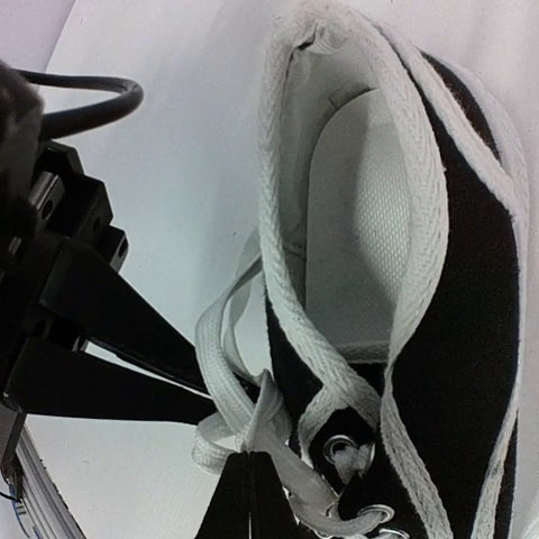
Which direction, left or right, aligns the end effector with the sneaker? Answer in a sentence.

Relative to the gripper, the sneaker is on the right.

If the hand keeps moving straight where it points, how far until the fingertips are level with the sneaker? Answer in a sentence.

Looking down the gripper's axis, the fingertips are behind the sneaker by 4.3 cm.

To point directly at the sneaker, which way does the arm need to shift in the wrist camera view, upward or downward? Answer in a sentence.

In the camera picture, the vertical way to aim at the sneaker is up.

